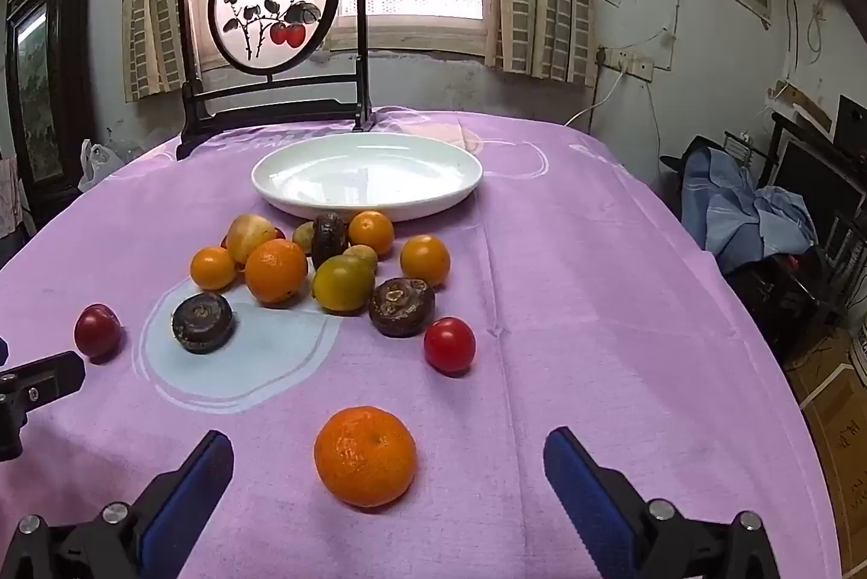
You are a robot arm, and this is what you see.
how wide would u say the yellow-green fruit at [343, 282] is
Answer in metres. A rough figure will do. Probably around 0.04 m.
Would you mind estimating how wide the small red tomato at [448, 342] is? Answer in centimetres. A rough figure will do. I'd put it at 3 cm.
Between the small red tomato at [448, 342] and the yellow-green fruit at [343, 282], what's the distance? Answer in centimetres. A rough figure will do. Around 8 cm.
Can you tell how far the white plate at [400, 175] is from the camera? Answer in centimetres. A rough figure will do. Maybe 42 cm.
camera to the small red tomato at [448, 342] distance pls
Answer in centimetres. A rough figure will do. About 20 cm from the camera.
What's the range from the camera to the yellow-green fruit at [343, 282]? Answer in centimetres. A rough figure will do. Its depth is about 23 cm.
